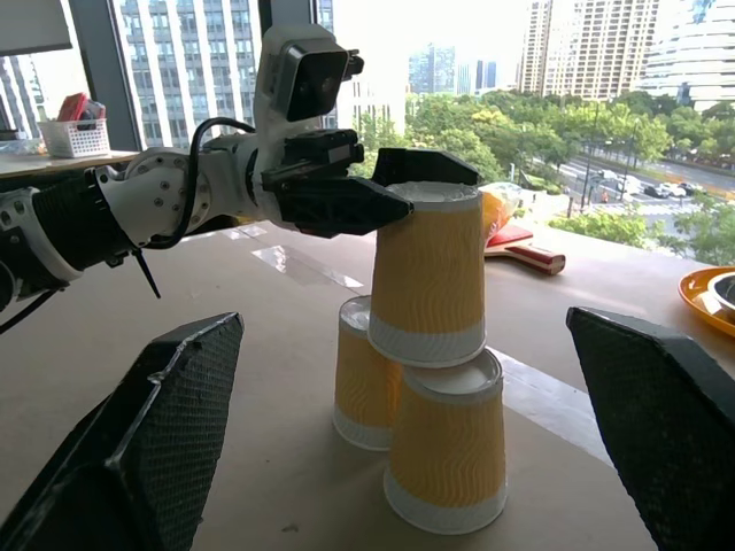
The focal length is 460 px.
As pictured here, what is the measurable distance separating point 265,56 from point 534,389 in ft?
0.953

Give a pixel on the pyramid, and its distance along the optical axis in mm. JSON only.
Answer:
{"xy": [428, 276], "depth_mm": 221}

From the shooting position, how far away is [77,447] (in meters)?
0.058

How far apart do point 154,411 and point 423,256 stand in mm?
169

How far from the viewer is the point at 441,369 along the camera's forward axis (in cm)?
23.9

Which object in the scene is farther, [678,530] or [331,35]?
[331,35]

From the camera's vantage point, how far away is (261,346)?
1.376ft

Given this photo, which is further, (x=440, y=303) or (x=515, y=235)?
(x=515, y=235)

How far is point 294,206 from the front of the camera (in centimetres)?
24.0

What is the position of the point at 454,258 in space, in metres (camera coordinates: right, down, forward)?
(0.045, -0.009, 0.220)

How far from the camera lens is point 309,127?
0.899 feet

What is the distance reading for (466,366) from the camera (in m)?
0.239

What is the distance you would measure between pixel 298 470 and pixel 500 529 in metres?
0.124

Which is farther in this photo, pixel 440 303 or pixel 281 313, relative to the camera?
pixel 281 313

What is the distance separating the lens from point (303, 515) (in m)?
0.255

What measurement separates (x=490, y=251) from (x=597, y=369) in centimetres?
52.9

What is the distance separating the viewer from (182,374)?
0.072 m

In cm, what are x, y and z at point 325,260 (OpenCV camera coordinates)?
(-4.8, -2.3, 61.2)
